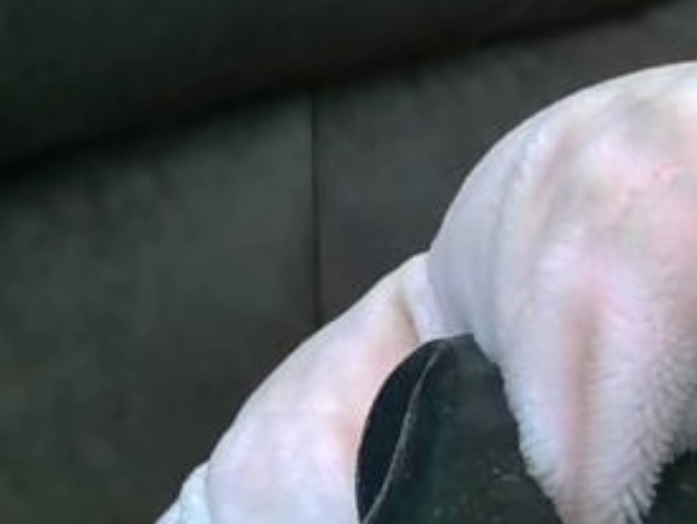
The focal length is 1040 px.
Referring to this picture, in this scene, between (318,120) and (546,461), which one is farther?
(318,120)

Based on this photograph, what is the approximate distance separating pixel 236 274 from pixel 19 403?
0.357 feet

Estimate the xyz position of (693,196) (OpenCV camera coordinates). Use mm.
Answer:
(24, -5, 68)

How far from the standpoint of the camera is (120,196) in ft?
1.539

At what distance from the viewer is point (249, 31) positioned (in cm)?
44.7

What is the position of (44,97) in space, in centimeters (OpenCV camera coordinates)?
(-12.0, -6.6, 43.4)

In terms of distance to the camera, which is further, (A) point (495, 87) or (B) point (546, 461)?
(A) point (495, 87)

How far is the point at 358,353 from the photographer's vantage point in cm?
13.0

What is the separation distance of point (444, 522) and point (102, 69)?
1.307ft

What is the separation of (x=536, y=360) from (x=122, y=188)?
41.8 centimetres

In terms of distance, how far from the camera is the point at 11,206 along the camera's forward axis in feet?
1.512

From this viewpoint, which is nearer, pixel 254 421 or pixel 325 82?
pixel 254 421

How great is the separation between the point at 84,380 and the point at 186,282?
62 millimetres

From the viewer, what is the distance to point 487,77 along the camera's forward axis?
501 mm

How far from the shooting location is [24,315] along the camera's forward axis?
46.2 centimetres

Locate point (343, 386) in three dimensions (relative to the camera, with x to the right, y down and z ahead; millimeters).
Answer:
(0, 15, 128)

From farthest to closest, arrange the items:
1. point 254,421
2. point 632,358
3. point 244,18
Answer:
point 244,18
point 254,421
point 632,358

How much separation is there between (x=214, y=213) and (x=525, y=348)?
0.415 m

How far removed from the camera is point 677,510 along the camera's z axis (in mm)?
61

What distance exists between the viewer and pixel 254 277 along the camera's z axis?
482mm

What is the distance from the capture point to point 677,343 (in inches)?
2.52

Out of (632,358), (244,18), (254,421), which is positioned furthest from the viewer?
(244,18)
